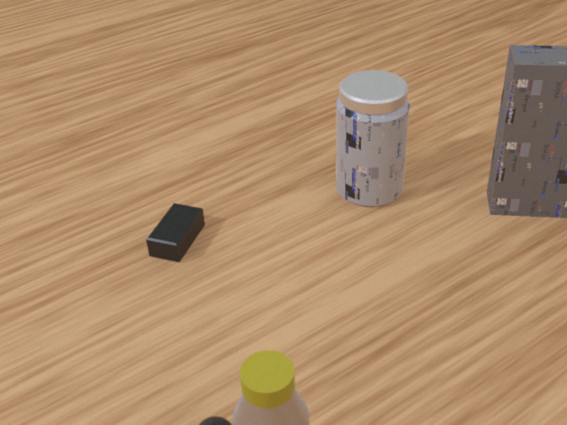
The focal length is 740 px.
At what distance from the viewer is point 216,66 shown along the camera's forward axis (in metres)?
0.995

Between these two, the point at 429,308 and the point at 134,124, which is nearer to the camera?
the point at 429,308

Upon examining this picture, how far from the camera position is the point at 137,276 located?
0.667m

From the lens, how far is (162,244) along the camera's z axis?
670 millimetres

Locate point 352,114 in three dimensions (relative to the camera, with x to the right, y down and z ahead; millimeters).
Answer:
(63, -90, 675)

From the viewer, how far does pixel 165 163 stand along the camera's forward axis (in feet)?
2.663

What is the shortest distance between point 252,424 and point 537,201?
1.347 ft

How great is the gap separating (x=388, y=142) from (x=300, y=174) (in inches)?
5.11

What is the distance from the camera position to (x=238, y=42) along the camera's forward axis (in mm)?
1052

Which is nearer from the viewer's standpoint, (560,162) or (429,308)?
(429,308)

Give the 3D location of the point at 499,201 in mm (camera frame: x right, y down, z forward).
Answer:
(207, -11, 704)

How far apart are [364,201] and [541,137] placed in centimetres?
17.6

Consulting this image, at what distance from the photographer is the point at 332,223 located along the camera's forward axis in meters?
0.715

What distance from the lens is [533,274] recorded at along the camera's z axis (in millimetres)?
647

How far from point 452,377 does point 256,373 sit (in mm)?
217

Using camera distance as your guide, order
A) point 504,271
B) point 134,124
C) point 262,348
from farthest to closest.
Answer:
point 134,124 → point 504,271 → point 262,348

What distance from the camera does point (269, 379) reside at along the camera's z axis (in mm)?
398

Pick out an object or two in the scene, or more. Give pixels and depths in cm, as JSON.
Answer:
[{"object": "block", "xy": [175, 232], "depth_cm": 67.7}, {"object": "jar", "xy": [371, 137], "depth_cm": 67.8}, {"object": "box", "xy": [549, 129], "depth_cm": 65.1}]
